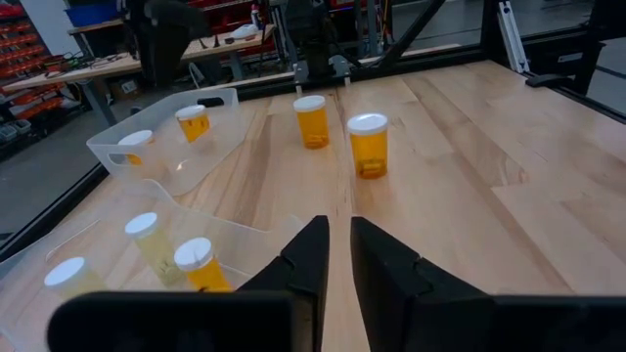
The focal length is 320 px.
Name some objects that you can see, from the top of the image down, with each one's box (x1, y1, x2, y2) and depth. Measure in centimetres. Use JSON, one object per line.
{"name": "wooden workbench", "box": [3, 24, 275, 91], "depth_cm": 221.3}
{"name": "wooden workbench", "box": [177, 62, 626, 351], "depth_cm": 32.7}
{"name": "clear plastic bin", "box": [87, 89, 246, 196], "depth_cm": 43.4}
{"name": "clear plastic bin", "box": [0, 180, 303, 352], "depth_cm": 37.0}
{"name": "clear pill bottle", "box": [125, 212, 184, 287], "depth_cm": 26.0}
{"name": "clear pill bottle", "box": [44, 257, 107, 299], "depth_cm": 22.4}

